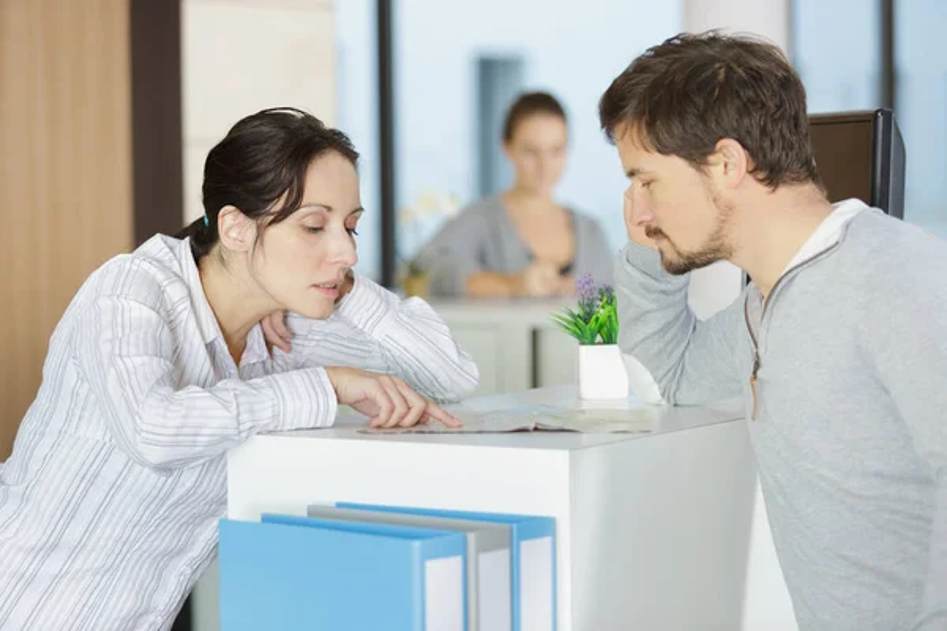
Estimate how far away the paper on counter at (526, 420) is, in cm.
307.8
